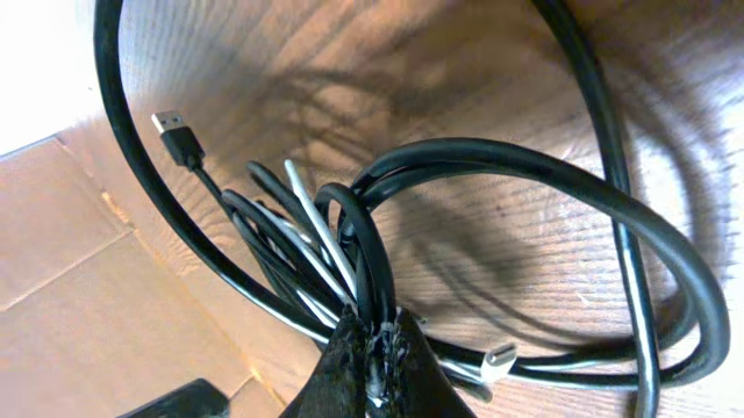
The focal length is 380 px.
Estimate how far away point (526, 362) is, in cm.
14.6
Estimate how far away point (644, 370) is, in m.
0.105
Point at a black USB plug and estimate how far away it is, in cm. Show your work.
Location: (177, 134)
Edge pixels: (167, 146), (192, 132)
Size in the image = sqrt((192 - 167)^2 + (146 - 132)^2) = 29 px
Real size: about 1.3 cm
Distance from the camera = focal length * real size / size in the image = 380 * 1.3 / 29 = 17.0 cm
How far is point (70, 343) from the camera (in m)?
0.643
